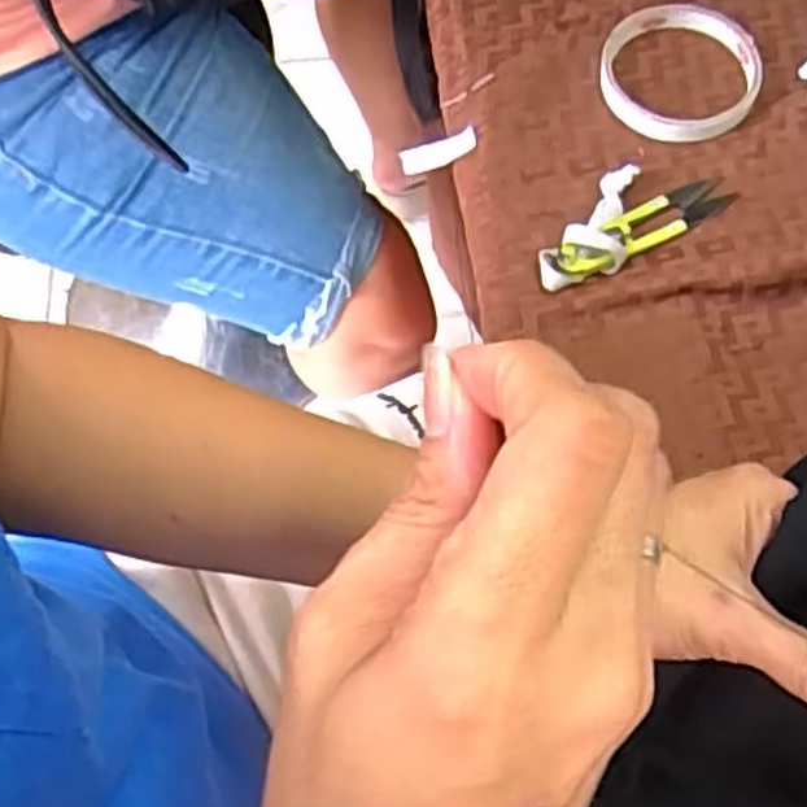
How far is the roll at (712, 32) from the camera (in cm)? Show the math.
Edges: (598, 74), (764, 74)
True size: about 8.9 cm
Apparent size = 764 - 598 = 166 px
Focal length: about 960 px
Depth = focal length * true size / apparent size = 960 * 8.9 / 166 = 51.5 cm
